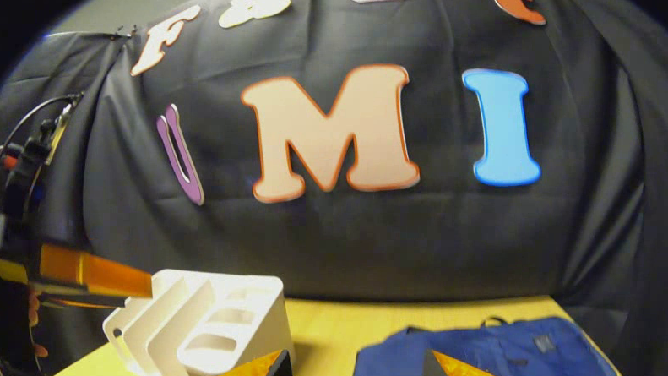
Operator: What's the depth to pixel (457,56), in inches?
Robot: 19.9 in.
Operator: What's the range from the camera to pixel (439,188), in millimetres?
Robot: 541 mm.
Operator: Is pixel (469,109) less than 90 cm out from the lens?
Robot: Yes.
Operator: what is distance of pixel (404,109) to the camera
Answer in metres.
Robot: 0.536 m.
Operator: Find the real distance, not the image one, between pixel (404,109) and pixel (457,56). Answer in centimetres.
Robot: 20.6 cm.
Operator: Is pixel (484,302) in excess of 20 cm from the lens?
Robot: Yes.
